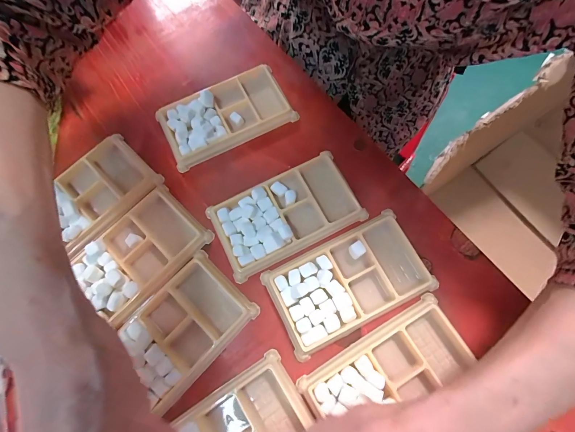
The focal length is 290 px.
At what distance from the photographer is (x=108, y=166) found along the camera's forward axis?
1.021 feet

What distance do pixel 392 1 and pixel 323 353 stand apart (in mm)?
301

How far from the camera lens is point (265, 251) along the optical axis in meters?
0.259

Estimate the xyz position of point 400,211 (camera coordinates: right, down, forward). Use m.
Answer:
(0.108, -0.005, 0.277)

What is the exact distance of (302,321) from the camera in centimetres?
24.3

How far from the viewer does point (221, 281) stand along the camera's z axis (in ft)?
0.844

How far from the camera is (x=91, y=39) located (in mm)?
246

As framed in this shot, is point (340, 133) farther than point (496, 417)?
Yes

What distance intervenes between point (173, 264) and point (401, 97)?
0.374 m

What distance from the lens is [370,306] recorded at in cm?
25.1

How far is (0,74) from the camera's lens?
0.167 metres

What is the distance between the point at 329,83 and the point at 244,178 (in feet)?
0.672

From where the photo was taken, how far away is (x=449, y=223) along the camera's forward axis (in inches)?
10.81

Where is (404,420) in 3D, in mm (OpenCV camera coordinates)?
(68, 118, 167)

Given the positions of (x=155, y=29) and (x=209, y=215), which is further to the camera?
(x=155, y=29)

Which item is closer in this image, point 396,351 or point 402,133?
point 396,351

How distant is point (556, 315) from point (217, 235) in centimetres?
25.5

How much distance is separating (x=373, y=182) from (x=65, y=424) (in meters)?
0.279

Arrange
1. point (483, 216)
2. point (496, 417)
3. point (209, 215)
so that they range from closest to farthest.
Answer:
point (496, 417) → point (209, 215) → point (483, 216)

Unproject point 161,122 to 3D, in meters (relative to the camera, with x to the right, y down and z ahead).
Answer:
(-0.134, -0.100, 0.308)

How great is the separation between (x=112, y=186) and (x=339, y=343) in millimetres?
263

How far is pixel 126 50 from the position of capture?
35.3cm

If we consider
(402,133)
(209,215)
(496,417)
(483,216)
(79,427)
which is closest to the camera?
(79,427)
